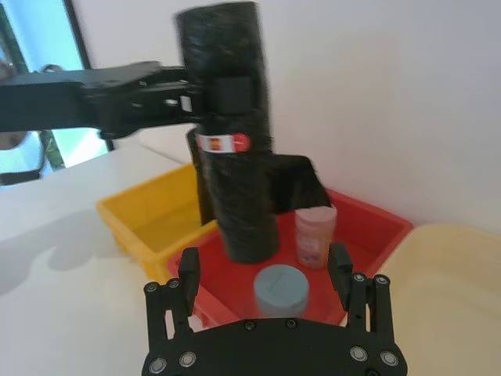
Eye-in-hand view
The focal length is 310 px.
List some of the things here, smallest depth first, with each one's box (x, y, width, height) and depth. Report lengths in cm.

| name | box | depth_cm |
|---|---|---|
| gray round container | [254, 265, 55, 52] | 27.1 |
| beige plastic bin | [381, 225, 120, 151] | 36.0 |
| pink plastic bottle | [295, 206, 42, 63] | 36.1 |
| red plastic bin | [168, 190, 245, 137] | 40.1 |
| yellow plastic bin | [96, 164, 121, 120] | 50.9 |

